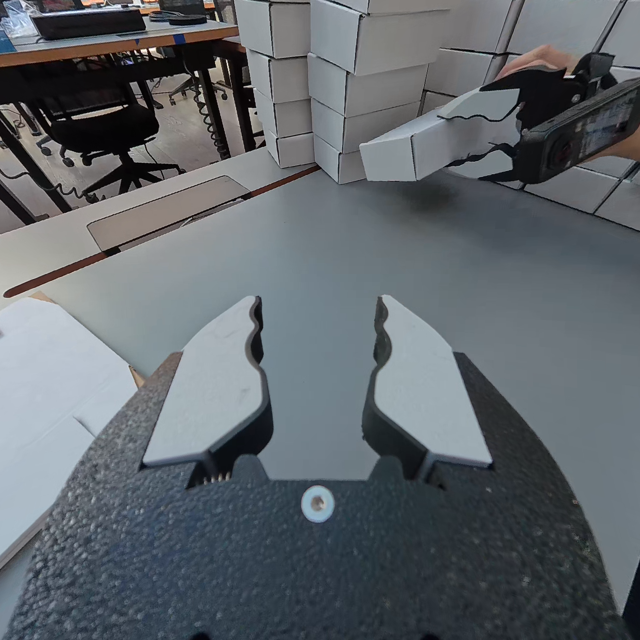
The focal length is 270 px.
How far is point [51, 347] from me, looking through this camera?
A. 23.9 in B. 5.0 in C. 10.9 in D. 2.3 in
C
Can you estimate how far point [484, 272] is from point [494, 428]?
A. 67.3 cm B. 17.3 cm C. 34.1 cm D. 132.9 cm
C
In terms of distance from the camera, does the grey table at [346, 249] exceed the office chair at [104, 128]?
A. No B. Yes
A
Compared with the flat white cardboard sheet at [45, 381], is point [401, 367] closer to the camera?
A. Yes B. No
A
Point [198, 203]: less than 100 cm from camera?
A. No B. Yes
B
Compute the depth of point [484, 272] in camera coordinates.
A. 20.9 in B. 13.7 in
B
